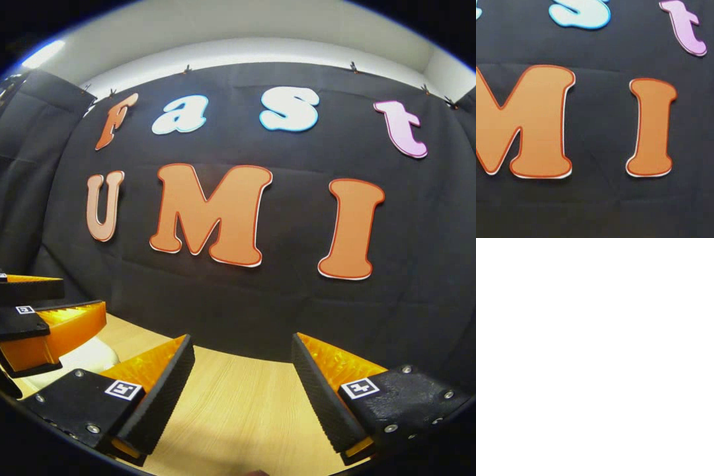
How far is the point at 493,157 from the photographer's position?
527mm

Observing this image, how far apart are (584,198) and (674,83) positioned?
49.9 centimetres

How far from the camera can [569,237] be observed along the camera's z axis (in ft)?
1.883

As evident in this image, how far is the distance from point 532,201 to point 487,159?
0.559 feet

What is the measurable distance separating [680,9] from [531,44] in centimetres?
67.1

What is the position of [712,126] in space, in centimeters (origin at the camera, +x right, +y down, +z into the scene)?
(42.9, 0.8, 79.0)

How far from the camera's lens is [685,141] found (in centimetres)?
73.7

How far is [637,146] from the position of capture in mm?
669

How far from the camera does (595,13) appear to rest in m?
0.684

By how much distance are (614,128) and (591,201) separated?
9.16 inches

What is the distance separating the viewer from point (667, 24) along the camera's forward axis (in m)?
0.801

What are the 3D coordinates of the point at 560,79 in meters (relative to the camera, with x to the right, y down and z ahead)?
(-0.084, -0.117, 0.609)

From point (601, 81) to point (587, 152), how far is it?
0.221m

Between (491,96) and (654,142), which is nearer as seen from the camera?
(491,96)

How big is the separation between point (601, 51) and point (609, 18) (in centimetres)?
15.2

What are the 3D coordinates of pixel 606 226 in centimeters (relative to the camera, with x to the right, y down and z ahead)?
(4.8, 34.2, 61.8)

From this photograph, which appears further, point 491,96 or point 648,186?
point 648,186

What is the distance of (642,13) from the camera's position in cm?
76.6

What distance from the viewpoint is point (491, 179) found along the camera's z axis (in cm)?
53.1

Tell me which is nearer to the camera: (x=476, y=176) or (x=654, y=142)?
(x=476, y=176)

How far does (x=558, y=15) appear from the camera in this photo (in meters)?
0.641
